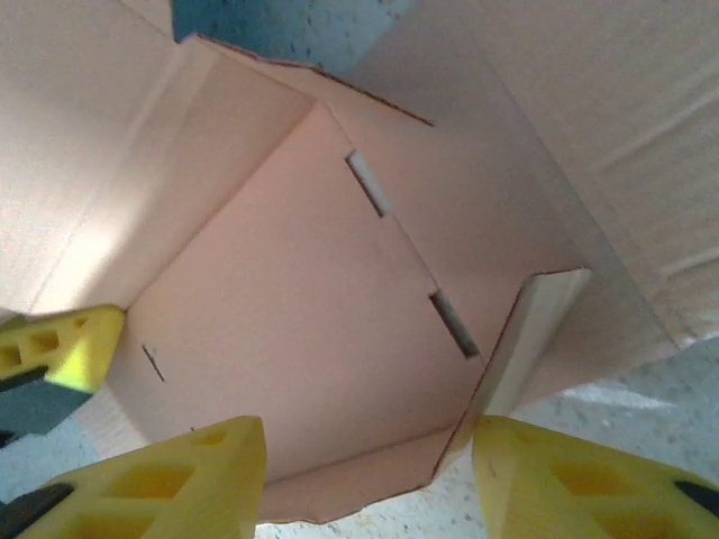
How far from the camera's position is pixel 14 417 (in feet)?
0.571

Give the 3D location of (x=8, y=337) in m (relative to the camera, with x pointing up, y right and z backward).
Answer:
(-0.025, -0.138, -0.170)

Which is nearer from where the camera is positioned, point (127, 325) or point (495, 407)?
point (495, 407)

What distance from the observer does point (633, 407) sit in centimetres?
10.5

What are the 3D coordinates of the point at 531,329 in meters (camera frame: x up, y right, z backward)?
(-0.012, 0.036, -0.091)

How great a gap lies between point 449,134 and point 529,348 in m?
0.055

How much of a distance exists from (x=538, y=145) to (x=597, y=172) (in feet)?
0.046

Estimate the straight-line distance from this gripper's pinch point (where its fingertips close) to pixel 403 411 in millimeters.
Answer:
50

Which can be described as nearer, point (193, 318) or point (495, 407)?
point (495, 407)

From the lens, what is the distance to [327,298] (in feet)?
0.470

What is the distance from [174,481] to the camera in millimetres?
72

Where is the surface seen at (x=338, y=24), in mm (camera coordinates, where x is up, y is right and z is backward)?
(66, -6, -116)

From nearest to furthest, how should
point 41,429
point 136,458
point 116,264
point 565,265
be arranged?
point 136,458 → point 565,265 → point 116,264 → point 41,429

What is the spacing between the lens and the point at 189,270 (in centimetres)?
17.5

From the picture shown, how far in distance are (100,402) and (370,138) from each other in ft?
0.740

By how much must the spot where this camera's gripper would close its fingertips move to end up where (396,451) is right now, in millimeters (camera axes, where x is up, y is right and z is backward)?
(-23, 10, -49)

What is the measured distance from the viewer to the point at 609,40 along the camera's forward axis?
8.8 centimetres

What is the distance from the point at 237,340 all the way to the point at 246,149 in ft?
0.248

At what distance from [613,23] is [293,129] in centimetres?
8.4

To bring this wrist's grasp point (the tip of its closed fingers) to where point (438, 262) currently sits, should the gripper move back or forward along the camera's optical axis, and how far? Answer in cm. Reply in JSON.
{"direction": "forward", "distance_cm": 2.7}

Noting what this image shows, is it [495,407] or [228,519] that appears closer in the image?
[228,519]

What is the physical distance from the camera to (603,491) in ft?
0.229

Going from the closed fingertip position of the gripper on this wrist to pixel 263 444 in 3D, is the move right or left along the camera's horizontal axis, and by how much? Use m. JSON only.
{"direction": "left", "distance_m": 0.022}

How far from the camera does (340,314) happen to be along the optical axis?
0.142 m

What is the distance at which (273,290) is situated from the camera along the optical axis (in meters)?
0.155

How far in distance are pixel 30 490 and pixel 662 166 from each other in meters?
0.473

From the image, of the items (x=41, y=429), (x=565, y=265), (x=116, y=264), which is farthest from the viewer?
(x=41, y=429)
